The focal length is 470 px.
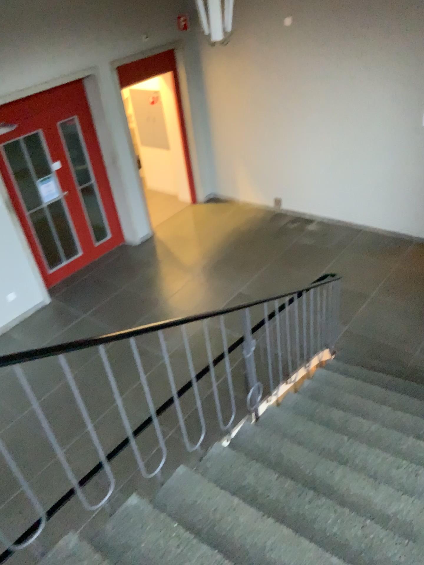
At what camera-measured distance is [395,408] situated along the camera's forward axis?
348 cm

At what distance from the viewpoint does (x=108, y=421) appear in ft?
13.7

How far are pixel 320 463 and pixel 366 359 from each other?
199cm

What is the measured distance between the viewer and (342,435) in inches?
119

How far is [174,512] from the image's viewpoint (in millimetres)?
2174

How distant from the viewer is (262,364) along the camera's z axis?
432 cm

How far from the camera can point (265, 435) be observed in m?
2.90

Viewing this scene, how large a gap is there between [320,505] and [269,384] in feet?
5.76

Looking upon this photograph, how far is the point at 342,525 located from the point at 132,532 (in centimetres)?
96

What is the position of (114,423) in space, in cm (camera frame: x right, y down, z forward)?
(-85, 130, 418)

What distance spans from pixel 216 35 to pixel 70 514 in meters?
3.91

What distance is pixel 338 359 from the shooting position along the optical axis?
4.40m

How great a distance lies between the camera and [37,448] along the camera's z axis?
3885 mm

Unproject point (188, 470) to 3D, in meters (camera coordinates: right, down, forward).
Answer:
(-0.12, 0.98, 2.39)

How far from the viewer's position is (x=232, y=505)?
212cm

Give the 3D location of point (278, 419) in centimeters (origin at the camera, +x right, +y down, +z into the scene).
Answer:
(44, 93, 309)
